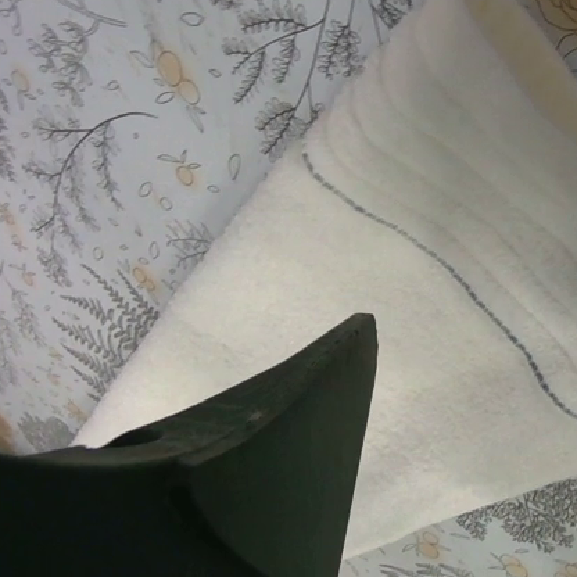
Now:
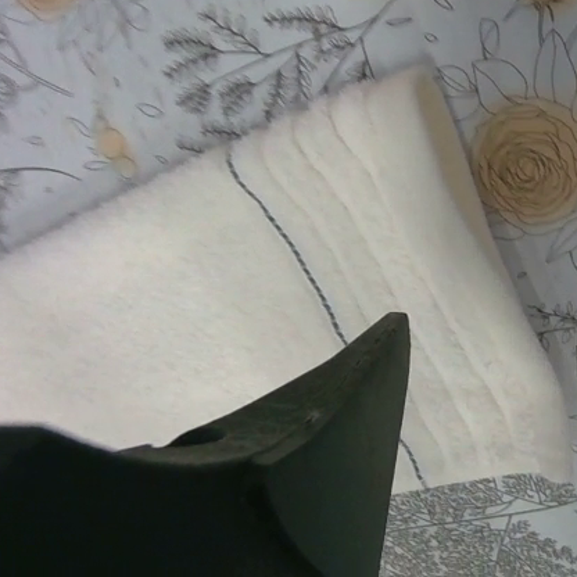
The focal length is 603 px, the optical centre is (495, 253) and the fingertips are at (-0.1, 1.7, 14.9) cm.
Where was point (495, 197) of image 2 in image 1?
[568, 14]
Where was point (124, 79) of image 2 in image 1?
out of view
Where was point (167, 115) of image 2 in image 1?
[208, 20]
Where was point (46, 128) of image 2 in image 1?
[116, 68]
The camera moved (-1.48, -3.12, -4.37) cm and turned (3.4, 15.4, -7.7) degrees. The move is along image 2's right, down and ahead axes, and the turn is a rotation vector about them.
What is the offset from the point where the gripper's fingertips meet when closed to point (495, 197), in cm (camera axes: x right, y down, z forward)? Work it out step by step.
Same point in image 1: (568, 14)
Lens distortion: small
Without the rotation = (568, 14) rotated by (-3.4, -15.4, 7.7) degrees = (434, 56)
Parallax in y = 56 − 197 = -141 px
Pixels from centre = 56 − 253 = -197 px
Depth = (focal length × move down − pixels from centre × move ahead) / parallax = (603 × (-3.12) − (-197) × (-4.37)) / (-141) = (-1881.36 − 860.89) / (-141) = -2742.25 / (-141) = 19.4 cm
Right of the camera = (x − centre x) × depth / focal length = (495 − 495) × 19.4 / 603 = 0.0 cm
Down from the camera = (y − centre y) × depth / focal length = (197 − 253) × 19.4 / 603 = -1.8 cm
Offset = (right, down, depth) − fingertips = (0.0, -1.8, 19.4) − (-0.1, 1.7, 14.9) = (0.1, -3.5, 4.5) cm
Between the fingers? no
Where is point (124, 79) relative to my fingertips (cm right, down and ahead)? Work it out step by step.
Same point in image 1: out of view, so can't triangulate
Estimated depth ≈ 20.9 cm
Right of the camera ≈ -13.0 cm
Down from the camera ≈ -6.1 cm
Offset = (right, down, depth) − fingertips = (-13.0, -6.1, 20.9) − (-0.1, 1.7, 14.9) = (-12.9, -7.8, 6.0) cm
Between the fingers? no
